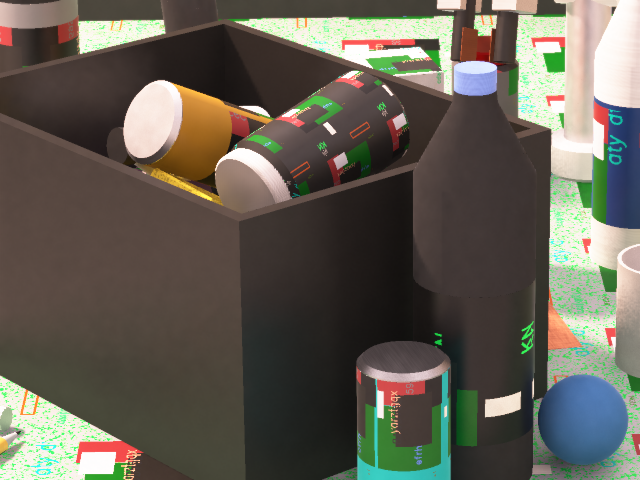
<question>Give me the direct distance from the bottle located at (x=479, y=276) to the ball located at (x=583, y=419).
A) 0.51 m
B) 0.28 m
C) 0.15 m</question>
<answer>C</answer>
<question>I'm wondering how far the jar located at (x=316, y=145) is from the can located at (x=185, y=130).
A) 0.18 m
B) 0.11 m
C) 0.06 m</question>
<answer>B</answer>
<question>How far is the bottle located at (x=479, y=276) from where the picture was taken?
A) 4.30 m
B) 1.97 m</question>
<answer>B</answer>
